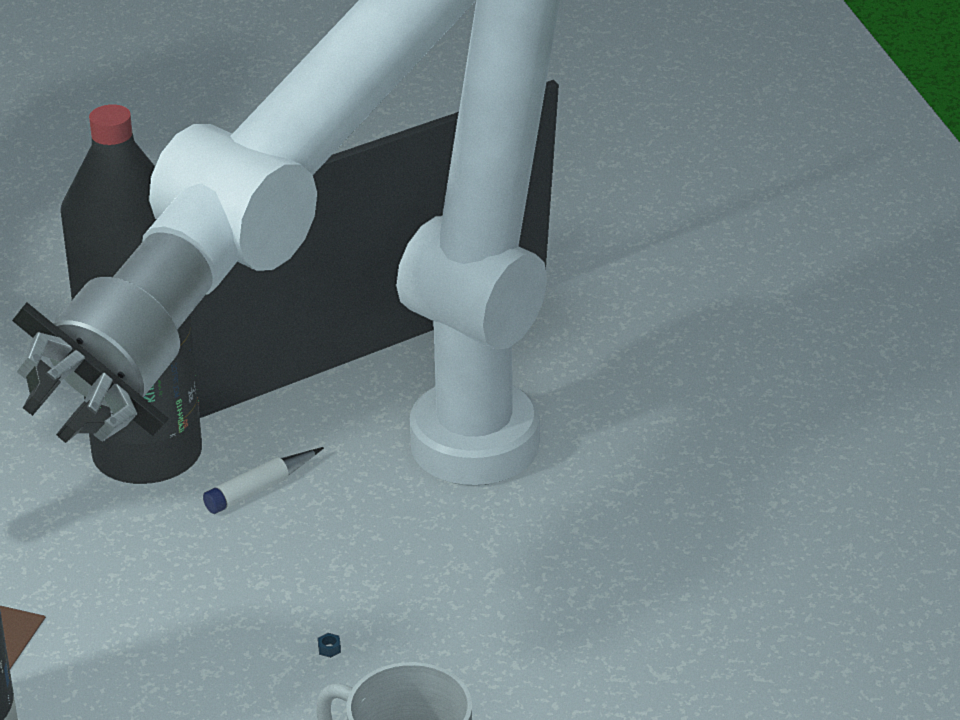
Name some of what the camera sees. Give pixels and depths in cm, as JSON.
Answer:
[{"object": "marker", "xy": [255, 481], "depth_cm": 208.9}]

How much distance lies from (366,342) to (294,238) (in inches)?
15.32

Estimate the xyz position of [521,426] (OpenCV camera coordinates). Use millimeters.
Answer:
(32, 52, 2109)

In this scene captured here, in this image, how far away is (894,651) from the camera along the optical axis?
1.949 metres

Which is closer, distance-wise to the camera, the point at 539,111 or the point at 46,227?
the point at 539,111

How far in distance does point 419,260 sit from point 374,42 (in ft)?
0.763

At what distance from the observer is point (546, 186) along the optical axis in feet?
7.344

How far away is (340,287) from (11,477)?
302 millimetres

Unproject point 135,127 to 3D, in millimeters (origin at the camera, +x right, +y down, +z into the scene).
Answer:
(-324, -219, 2536)

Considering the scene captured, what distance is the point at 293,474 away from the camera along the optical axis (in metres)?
2.120

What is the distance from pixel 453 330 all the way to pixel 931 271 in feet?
1.654

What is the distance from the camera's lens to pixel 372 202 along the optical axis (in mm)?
2136

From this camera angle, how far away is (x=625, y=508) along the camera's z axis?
2.082 meters

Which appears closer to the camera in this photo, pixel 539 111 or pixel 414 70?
pixel 539 111

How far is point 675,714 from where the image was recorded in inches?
74.83

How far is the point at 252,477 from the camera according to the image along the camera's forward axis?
2089 mm

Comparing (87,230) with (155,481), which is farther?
(155,481)

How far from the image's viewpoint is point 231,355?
215.2 centimetres
